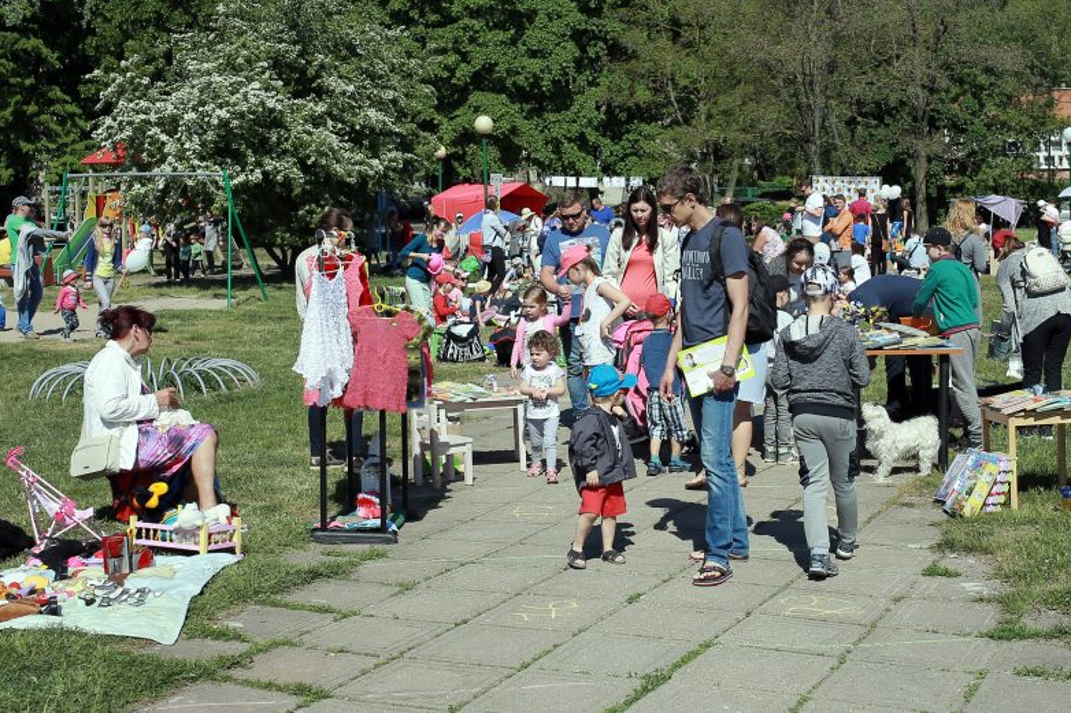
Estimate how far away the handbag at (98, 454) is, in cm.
794.5
